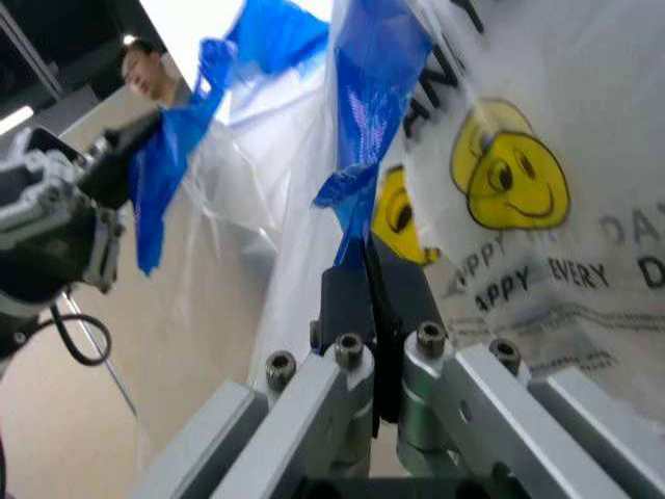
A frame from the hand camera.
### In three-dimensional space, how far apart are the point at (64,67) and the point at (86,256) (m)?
From the point at (64,67) to the point at (86,256) it is 5.157 meters.

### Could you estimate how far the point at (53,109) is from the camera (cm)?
The distance between the lens and the point at (53,109) is 372.4 centimeters.

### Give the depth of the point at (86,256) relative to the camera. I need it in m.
Looking through the camera, the point at (86,256) is about 0.230 meters away.

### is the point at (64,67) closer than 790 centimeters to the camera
Yes

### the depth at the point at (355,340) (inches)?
The camera sees the point at (355,340) at a depth of 3.5 inches.

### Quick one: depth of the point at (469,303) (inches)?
The point at (469,303) is at a depth of 11.9 inches.

